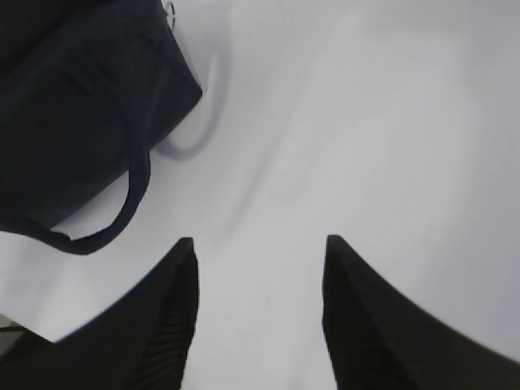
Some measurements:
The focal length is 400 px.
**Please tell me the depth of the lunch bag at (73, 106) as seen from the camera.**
27 centimetres

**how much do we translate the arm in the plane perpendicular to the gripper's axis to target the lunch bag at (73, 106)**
12 centimetres to the left, 1 centimetre up

